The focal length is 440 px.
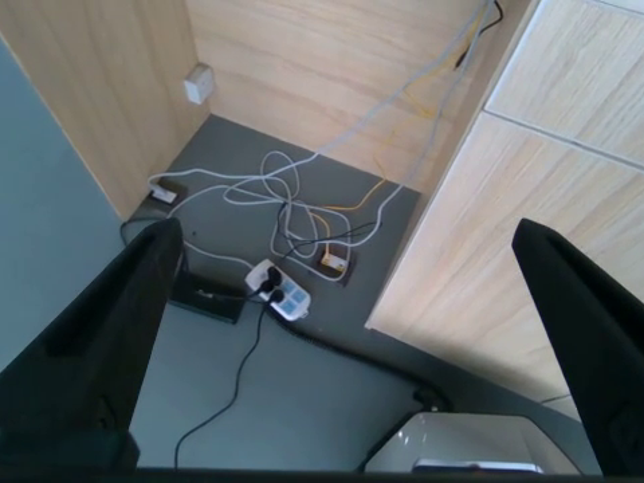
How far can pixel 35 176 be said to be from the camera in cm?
115.3

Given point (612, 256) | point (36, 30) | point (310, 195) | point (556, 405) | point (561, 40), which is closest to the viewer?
point (561, 40)

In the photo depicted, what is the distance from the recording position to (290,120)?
3.739 feet

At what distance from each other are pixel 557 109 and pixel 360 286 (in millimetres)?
705

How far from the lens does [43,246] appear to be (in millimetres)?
1051

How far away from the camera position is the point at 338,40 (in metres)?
0.899

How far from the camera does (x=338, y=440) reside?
90.8cm

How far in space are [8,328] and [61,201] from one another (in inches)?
12.60

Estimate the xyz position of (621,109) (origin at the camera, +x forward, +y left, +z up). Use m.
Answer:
(0.370, -0.247, 0.109)

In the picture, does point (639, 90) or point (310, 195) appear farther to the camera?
point (310, 195)

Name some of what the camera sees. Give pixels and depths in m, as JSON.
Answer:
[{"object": "power strip", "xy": [279, 287], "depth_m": 1.020}]

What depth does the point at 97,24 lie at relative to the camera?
79.5cm

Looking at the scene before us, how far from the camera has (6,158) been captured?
3.857ft

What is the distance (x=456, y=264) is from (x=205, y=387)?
0.593 metres

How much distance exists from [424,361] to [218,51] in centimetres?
85.4

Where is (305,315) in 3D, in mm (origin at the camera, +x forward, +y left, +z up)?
(1016, 37, -170)

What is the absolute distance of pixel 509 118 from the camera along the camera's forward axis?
16.49 inches

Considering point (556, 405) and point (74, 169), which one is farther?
point (74, 169)
